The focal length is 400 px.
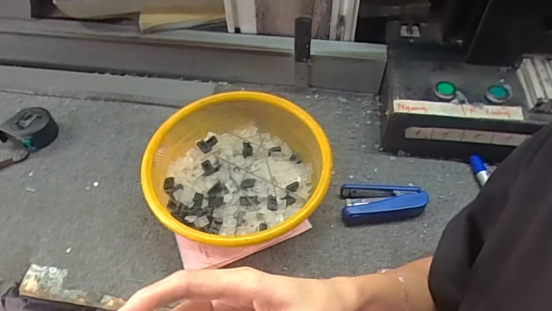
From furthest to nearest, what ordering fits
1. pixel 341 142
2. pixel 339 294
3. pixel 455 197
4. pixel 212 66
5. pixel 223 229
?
1. pixel 212 66
2. pixel 341 142
3. pixel 455 197
4. pixel 223 229
5. pixel 339 294

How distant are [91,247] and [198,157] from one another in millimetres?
181

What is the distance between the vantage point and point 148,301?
0.21m

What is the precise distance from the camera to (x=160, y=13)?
65.7 cm

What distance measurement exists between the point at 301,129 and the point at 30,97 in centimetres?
46.5

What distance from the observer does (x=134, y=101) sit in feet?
2.19

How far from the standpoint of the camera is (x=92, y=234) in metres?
0.53

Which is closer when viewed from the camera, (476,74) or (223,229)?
(223,229)

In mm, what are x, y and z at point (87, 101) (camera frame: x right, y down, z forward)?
(-313, -89, 673)

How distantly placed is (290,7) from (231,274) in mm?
468

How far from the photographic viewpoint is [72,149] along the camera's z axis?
24.43 inches

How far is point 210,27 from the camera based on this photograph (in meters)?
0.67

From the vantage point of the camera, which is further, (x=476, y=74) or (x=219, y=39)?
(x=219, y=39)

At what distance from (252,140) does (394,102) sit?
0.21m

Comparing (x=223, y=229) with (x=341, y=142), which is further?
(x=341, y=142)

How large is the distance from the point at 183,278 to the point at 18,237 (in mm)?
416

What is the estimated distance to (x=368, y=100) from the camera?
67.1cm

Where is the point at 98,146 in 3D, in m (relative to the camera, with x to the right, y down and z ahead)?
(-0.272, -0.014, 0.620)

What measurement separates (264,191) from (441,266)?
0.24m

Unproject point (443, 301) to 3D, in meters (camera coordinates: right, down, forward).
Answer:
(0.151, 0.131, 0.364)

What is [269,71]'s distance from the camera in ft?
2.17

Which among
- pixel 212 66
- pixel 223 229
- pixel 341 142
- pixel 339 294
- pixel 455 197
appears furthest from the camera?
pixel 212 66

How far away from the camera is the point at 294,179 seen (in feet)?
1.82
